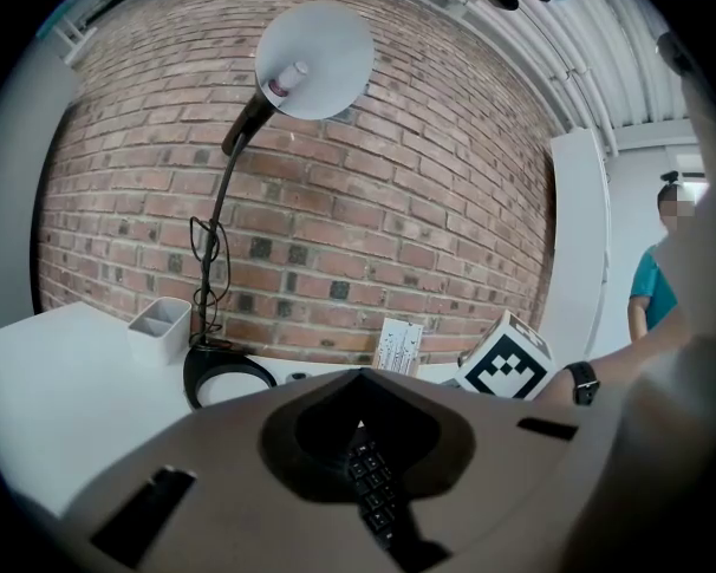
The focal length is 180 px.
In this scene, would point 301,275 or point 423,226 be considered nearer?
point 301,275

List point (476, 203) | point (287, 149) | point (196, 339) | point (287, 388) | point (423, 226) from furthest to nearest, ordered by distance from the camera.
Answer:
point (476, 203)
point (423, 226)
point (287, 149)
point (196, 339)
point (287, 388)

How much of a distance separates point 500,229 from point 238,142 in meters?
0.767

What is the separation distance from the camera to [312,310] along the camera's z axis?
384 millimetres

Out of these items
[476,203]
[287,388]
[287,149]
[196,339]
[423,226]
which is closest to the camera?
[287,388]

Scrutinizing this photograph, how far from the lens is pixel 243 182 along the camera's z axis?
296 millimetres

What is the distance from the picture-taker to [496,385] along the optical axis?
0.380 ft

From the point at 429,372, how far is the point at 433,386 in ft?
1.388

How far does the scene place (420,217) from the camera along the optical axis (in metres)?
0.417

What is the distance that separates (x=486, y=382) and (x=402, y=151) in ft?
1.602

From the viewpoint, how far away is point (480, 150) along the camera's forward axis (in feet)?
1.443

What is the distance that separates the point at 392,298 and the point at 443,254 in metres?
0.190

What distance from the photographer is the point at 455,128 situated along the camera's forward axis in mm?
401

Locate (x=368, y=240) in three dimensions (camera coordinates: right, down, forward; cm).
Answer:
(2.3, -10.4, 39.1)

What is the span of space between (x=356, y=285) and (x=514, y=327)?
31.4cm

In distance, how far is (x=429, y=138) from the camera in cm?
38.6

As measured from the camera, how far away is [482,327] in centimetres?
56.2

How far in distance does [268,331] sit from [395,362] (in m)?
0.289

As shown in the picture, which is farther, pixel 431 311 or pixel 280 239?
pixel 431 311

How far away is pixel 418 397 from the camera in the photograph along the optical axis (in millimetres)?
69

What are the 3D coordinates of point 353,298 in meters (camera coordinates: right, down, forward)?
(-0.009, 0.027, 0.406)

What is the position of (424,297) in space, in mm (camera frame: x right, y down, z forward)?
(179, 29, 461)

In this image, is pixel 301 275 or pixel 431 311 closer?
pixel 301 275
